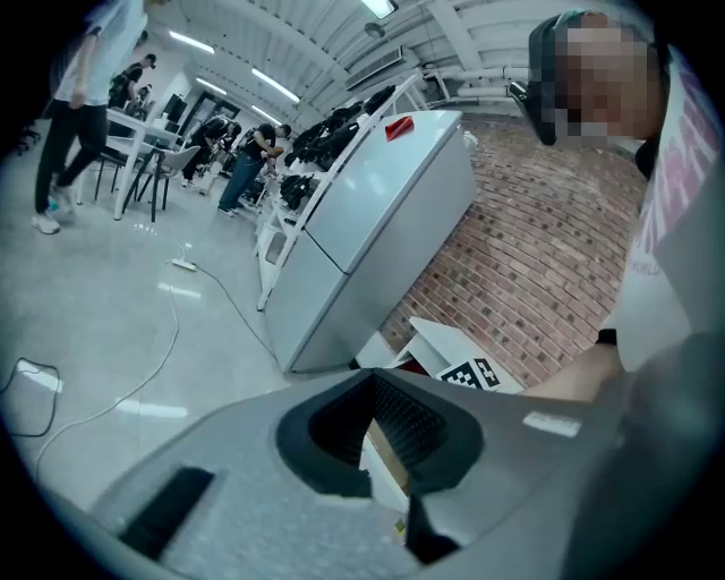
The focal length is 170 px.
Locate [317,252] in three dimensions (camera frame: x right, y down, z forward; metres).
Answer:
(-0.230, -0.164, 0.796)

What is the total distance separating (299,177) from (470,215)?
4.520 feet

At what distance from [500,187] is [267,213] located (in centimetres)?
212.8

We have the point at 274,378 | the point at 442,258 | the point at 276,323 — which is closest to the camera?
the point at 274,378

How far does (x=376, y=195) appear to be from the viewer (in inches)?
25.06

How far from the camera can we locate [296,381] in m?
0.838

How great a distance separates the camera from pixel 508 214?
80.0cm

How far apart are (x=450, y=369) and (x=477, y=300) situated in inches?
29.86

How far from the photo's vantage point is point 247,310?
3.403ft

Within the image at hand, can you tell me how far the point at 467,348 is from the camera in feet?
1.973

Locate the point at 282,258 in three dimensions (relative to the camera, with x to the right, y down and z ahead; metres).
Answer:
(-0.534, -0.175, 1.029)

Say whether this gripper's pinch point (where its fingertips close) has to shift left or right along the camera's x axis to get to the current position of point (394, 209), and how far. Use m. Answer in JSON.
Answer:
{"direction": "right", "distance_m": 0.104}

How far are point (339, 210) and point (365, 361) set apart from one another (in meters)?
0.998

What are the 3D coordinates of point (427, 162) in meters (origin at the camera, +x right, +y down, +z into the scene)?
(0.239, -0.476, 0.552)

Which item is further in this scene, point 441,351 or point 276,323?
point 276,323

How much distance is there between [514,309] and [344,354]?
102.7cm

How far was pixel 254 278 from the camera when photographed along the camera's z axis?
4.533 ft

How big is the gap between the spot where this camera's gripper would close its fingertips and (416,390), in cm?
3.9

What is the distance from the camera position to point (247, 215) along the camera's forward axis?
263.0 cm

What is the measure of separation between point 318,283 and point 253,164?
8.783 ft

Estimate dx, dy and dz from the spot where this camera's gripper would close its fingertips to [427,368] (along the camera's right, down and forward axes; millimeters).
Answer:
(158, 168, 304)

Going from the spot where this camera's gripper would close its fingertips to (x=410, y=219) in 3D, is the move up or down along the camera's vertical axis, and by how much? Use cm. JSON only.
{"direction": "up", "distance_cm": 34.1}

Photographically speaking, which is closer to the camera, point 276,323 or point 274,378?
point 274,378

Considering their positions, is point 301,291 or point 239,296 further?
point 239,296

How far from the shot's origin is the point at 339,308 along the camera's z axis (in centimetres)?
77.0

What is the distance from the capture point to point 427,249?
0.914 meters

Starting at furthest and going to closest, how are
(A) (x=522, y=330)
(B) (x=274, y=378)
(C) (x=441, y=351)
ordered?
(B) (x=274, y=378) > (A) (x=522, y=330) > (C) (x=441, y=351)
